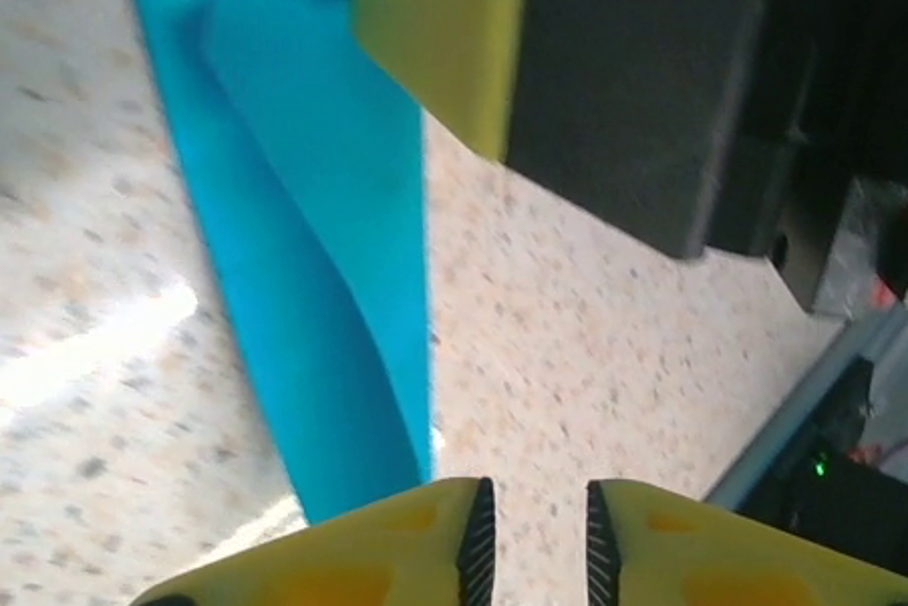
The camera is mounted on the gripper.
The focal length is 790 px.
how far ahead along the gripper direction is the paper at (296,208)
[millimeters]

Roughly 62 millimeters ahead of the tips.

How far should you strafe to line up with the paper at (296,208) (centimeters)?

Close to 4.5 centimeters left.

